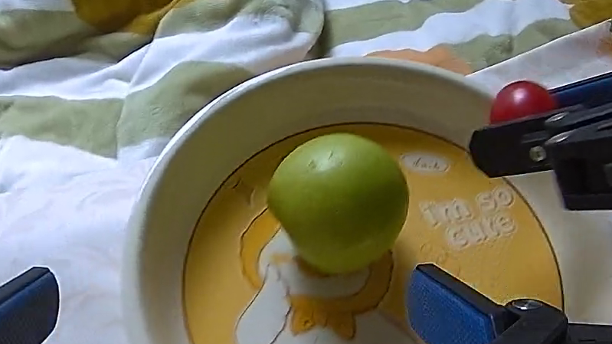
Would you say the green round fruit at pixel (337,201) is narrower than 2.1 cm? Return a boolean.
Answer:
False
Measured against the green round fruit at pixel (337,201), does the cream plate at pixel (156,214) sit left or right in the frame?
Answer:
Left
